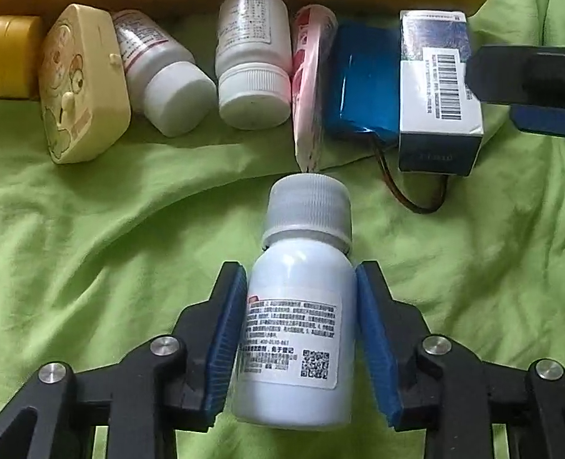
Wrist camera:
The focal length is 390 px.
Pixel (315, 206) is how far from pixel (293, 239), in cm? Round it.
~1cm
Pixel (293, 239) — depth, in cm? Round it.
~11cm
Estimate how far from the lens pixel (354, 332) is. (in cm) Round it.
~11cm
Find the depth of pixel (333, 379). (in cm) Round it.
~10cm
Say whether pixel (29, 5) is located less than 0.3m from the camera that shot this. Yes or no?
yes
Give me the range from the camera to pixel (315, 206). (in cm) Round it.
~11cm
